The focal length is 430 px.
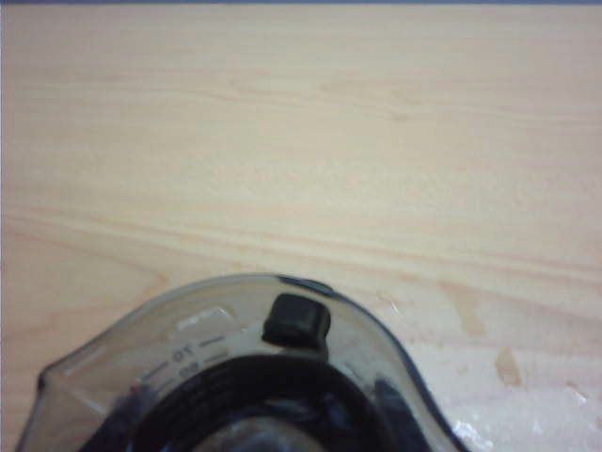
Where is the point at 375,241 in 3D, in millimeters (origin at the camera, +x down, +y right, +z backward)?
(7, 29, -181)

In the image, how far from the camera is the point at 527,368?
136mm

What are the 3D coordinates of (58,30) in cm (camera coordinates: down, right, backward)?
(-18.7, -23.9, -41.3)

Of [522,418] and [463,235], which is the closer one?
[522,418]

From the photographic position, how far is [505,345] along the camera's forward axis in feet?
0.469

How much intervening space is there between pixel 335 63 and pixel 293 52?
41mm

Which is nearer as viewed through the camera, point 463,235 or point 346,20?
point 463,235

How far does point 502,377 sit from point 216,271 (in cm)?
10.8

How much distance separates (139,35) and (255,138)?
0.225 m

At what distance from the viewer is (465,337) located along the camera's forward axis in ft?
0.477

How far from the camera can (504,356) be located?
14.0 cm

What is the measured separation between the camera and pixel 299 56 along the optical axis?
1.114ft

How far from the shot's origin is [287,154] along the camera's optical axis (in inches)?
9.23

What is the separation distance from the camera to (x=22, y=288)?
0.170 meters

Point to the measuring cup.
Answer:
[226, 377]

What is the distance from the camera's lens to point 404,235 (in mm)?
183

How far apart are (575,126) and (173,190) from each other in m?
0.223

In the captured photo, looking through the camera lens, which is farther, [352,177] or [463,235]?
[352,177]
